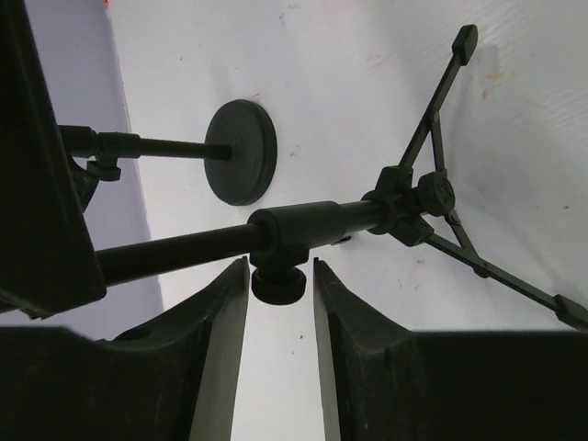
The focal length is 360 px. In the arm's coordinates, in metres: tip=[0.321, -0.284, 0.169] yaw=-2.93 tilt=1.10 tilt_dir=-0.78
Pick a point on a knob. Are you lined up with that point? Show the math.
Knob: at (277, 287)
Where the gripper would land, going straight down: (443, 245)
Gap right in the picture ≈ 0.013 m (as if seen from straight overhead; perspective puts the point's pixel left of the landing spot)
Gap up in the picture ≈ -0.004 m
Picture right, in the arm's axes = (cos(yaw), sin(yaw)) = (cos(-2.93), sin(-2.93)) = (-0.978, -0.210)
Picture up, in the arm's axes = (-sin(yaw), cos(yaw)) = (0.210, -0.978)
Move = gap right * picture right + gap up * picture up = 0.013 * (-0.978, -0.210) + (-0.004) * (0.210, -0.978) = (-0.014, 0.001) m
Target = tip + move = (0.321, -0.284) + (-0.014, 0.001) = (0.307, -0.283) m
Distance to move = sqrt((-0.014)^2 + 0.001^2) = 0.014 m
Lined up (within 0.02 m)? 0.014 < 0.02, so yes
